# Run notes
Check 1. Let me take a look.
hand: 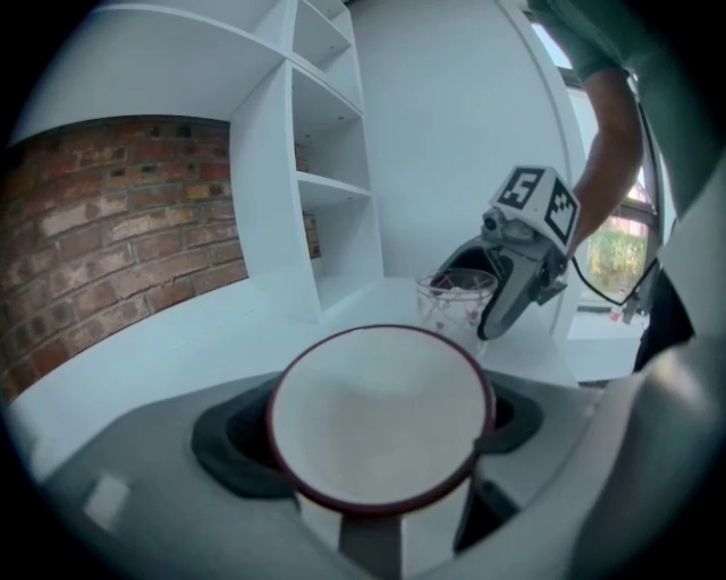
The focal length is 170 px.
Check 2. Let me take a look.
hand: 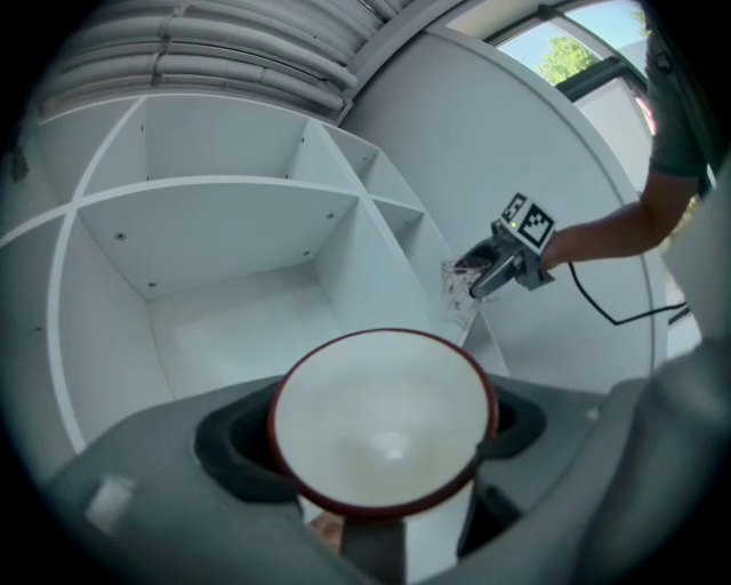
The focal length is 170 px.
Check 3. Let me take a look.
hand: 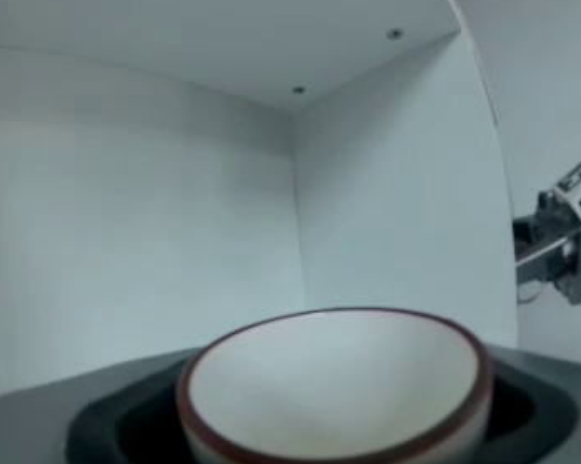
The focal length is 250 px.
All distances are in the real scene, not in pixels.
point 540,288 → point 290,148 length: 778 mm
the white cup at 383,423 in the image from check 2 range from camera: 80 mm
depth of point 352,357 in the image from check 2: 95 mm
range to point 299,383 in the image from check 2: 78 mm
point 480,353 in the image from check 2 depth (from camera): 505 mm
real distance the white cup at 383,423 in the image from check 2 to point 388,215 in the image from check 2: 453 mm
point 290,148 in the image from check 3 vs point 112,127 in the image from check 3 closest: Point 112,127 in the image from check 3
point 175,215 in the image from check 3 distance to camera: 246 mm
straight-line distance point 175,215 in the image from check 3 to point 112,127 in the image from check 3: 105 mm
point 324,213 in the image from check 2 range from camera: 300 mm
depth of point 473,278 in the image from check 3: 182 mm
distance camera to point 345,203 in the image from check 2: 303 mm
